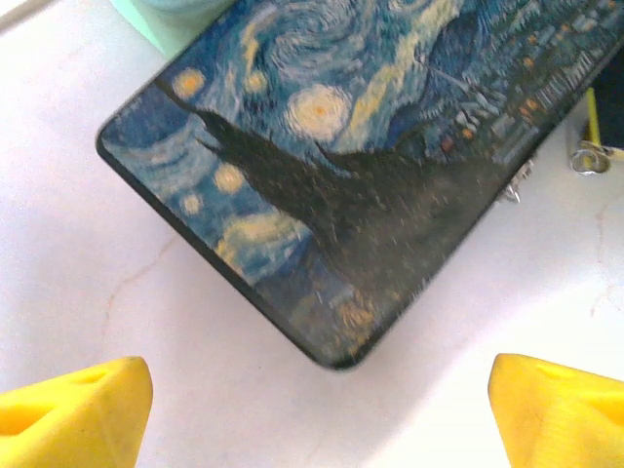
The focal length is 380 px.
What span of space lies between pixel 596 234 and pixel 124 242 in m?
0.312

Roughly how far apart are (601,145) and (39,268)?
37.4 centimetres

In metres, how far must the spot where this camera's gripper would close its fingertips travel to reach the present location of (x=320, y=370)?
0.145

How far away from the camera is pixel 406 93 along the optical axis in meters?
0.181

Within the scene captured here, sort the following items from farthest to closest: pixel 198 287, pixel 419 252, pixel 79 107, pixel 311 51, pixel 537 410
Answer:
pixel 79 107 > pixel 198 287 > pixel 311 51 > pixel 419 252 > pixel 537 410

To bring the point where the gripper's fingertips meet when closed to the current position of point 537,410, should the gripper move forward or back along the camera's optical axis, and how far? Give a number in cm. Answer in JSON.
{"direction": "back", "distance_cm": 1.9}

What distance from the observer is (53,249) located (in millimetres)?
282

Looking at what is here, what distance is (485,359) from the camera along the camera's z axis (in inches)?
8.64

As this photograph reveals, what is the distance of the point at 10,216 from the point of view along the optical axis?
0.973 ft

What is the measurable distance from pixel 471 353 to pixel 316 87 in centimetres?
17.1

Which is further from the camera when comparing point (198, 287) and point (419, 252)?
point (198, 287)

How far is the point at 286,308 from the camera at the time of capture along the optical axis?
0.158m

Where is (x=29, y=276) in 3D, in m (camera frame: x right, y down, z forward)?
(-0.207, 0.031, 0.278)

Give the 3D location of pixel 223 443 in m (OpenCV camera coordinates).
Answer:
(-0.052, 0.124, 0.225)

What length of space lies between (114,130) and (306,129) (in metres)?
0.100

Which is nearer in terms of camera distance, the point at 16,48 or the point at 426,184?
the point at 426,184

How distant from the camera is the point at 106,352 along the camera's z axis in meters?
0.252

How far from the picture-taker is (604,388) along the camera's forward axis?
7.1 cm

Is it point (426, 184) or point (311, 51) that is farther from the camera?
point (311, 51)

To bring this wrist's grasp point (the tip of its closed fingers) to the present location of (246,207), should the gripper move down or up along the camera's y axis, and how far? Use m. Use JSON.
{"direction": "up", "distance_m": 0.047}

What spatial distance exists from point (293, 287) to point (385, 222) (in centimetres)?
4.7

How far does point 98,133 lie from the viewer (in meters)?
0.195

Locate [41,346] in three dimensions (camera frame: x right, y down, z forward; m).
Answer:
(-0.186, 0.077, 0.260)

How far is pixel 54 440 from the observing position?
0.203 ft

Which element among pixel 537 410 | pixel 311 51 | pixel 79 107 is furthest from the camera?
pixel 79 107

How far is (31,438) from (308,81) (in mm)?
173

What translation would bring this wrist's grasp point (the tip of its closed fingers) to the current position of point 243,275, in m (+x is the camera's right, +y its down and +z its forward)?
(-0.031, -0.017, 0.071)
